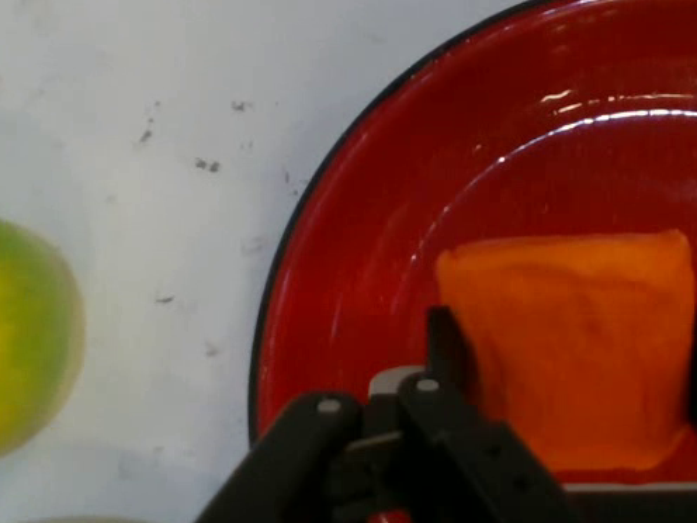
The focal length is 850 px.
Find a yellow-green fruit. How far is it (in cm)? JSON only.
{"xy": [10, 336], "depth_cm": 24.0}
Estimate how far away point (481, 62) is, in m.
0.270
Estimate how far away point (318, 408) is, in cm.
13.2
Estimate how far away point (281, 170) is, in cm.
29.8
